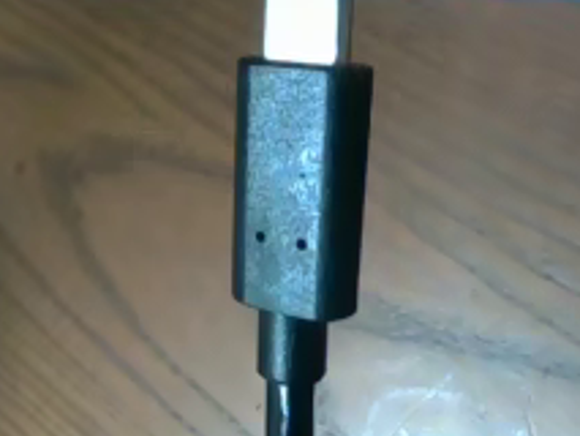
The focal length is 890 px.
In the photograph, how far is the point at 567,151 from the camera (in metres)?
0.24

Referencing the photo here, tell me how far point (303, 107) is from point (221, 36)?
0.23 meters

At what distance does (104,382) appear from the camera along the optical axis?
12.45 inches

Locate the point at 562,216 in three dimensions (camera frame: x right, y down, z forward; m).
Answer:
(0.074, 0.000, 0.244)

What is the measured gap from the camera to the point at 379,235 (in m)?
0.27

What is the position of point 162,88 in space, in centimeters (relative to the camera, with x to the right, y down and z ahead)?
(-4.5, -4.5, 31.1)

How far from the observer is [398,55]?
10.60 inches

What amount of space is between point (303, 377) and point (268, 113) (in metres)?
0.03

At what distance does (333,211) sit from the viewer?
8.0cm

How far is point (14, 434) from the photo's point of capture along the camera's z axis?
13.21 inches

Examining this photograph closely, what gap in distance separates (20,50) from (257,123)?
28.8cm

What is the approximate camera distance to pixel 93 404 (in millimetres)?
318

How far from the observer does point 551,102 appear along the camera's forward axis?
0.811ft

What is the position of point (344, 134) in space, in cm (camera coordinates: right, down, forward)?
(0.5, -0.7, 7.9)

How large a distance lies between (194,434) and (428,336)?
0.09 metres

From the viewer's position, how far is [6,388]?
339mm

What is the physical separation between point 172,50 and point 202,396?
120 mm
